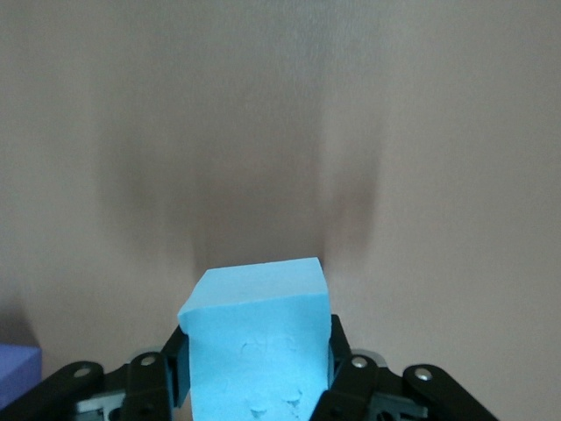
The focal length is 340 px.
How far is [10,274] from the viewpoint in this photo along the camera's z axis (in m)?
0.185

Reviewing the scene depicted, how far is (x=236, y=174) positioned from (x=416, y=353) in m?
0.144

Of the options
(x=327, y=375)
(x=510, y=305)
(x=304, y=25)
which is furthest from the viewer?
(x=510, y=305)

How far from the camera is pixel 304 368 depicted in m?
0.130

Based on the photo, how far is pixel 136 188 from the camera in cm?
17.7

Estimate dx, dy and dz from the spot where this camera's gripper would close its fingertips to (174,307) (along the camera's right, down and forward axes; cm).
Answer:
(-5.0, -1.0, 2.4)

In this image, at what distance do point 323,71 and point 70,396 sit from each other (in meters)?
0.164

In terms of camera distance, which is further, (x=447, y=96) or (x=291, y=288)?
(x=447, y=96)

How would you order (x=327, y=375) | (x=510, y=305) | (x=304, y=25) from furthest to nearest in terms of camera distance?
(x=510, y=305)
(x=304, y=25)
(x=327, y=375)

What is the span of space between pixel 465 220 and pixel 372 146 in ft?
0.212

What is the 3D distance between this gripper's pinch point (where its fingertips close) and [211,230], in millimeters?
63

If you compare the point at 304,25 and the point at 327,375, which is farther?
the point at 304,25

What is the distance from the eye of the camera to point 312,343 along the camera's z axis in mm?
129

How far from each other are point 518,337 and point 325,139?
15.8 centimetres

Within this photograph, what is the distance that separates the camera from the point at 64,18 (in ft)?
0.536

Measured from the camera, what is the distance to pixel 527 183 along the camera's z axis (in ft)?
0.585

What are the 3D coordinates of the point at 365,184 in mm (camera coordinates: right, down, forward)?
(43, -15, 178)

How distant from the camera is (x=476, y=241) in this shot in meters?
0.183

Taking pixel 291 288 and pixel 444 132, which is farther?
pixel 444 132

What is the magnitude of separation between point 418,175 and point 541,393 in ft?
0.495

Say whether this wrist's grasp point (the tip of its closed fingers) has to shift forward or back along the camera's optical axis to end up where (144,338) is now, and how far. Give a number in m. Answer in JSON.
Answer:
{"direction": "forward", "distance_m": 0.027}

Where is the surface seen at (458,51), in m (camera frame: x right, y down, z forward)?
(0.087, -0.081, 0.167)

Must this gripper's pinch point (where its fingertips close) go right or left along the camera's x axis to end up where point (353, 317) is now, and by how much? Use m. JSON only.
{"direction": "right", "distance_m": 0.050}

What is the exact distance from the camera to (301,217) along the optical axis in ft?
0.592

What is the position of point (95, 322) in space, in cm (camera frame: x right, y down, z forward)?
(-10.5, 6.1, 19.0)

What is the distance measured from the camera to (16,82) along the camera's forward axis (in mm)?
168

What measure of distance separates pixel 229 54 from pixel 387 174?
10.0cm
